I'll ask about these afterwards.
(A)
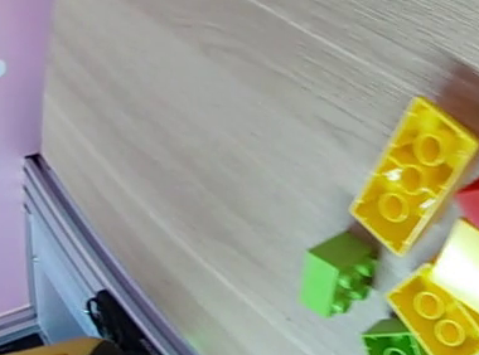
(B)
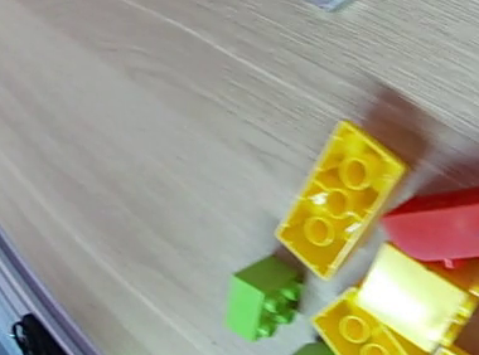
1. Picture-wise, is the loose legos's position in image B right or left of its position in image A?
left
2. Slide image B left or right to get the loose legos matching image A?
right
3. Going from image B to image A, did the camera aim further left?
yes
